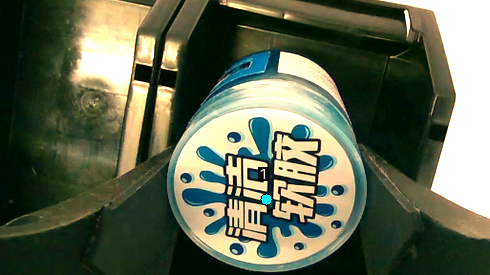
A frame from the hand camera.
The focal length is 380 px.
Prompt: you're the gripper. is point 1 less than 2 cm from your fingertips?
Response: no

